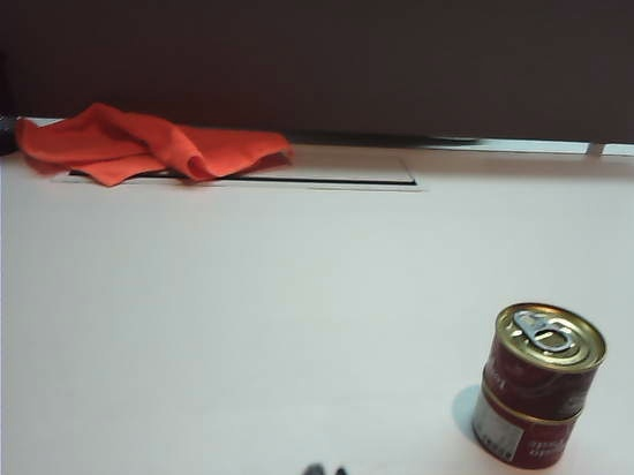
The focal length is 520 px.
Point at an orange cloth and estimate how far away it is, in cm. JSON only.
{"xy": [108, 143], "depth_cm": 59.6}
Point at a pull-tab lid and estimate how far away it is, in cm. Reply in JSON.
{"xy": [555, 339], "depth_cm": 25.2}
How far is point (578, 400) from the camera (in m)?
0.255
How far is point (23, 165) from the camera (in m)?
0.550
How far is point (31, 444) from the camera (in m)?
0.262
